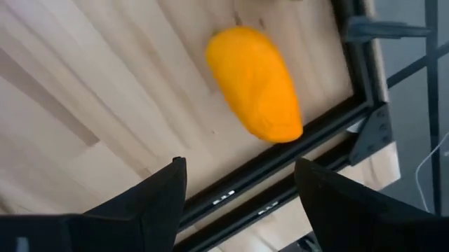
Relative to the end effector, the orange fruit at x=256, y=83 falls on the right.
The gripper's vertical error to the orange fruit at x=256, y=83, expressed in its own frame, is 2.5 cm up.
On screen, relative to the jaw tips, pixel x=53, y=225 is lower.
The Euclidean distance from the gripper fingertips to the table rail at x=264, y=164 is 15.3 cm.
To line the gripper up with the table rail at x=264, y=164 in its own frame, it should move 3.5 cm right and 7.3 cm down.
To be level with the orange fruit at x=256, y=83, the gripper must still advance 8.5 cm.
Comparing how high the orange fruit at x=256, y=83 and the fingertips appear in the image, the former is higher.
